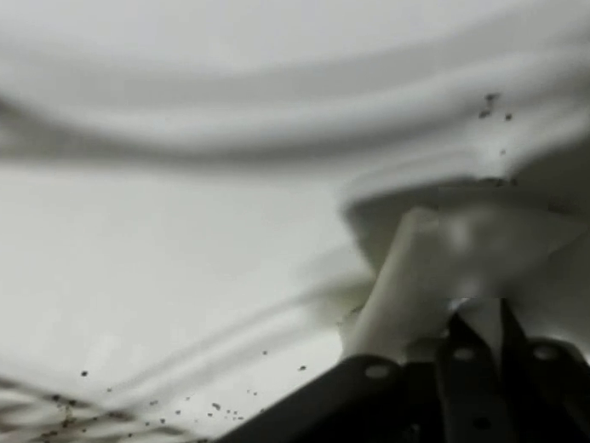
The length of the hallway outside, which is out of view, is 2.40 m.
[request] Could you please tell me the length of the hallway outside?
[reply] 2.40 m
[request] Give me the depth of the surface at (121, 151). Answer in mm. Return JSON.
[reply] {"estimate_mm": 113}
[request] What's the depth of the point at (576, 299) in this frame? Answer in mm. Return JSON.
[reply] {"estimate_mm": 142}
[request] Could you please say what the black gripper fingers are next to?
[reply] The black gripper fingers are next to a pale, whitish object.
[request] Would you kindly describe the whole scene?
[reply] A mostly white or light grey surface fills the view, with blurred, curved grey bands running across it. Black gripper fingers reach in from the lower right, where a pale object with a straight edge can be seen. Small dark specks are scattered along the bottom and near the upper right.
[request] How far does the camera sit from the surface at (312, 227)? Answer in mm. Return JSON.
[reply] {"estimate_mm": 137}
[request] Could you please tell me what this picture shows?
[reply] It is a blurry close-up of a dark gripper at a pale, whitish object, with a light surface and small dark specks around it.
